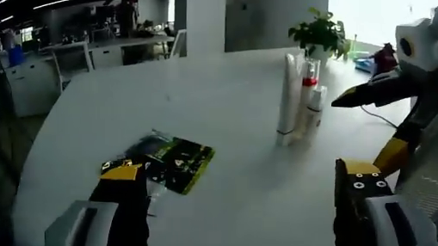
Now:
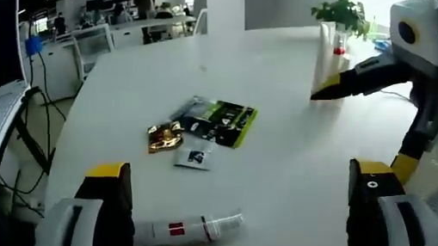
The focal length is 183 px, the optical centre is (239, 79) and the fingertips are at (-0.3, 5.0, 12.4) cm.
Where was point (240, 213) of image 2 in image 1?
out of view
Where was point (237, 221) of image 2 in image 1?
out of view
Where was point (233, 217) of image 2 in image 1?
out of view
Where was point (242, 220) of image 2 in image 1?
out of view
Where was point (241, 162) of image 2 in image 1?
[189, 210]
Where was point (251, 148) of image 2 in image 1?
[204, 193]
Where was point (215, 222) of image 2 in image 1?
out of view
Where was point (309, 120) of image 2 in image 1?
[273, 161]
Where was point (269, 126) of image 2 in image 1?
[228, 167]
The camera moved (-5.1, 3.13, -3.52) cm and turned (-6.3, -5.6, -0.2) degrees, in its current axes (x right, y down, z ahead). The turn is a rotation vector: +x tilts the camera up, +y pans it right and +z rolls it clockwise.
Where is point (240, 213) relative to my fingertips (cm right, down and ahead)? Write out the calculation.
Match in image 1: out of view, so can't triangulate
Depth ≈ 16.7 cm
Right of the camera ≈ 0.1 cm
Down from the camera ≈ 15.4 cm
From the fingertips = (right, down, depth) − fingertips = (0.1, 15.4, 16.7) − (-0.3, 5.0, 12.4) = (0.4, 10.4, 4.3) cm
If I closed now, would that point be between the fingertips? no
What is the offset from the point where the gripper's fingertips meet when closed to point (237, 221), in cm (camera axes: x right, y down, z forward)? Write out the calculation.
Match in image 1: out of view, so can't triangulate
Depth ≈ 15.6 cm
Right of the camera ≈ -0.2 cm
Down from the camera ≈ 15.7 cm
From the fingertips = (right, down, depth) − fingertips = (-0.2, 15.7, 15.6) − (-0.3, 5.0, 12.4) = (0.1, 10.7, 3.2) cm
If I closed now, would that point be between the fingertips? no
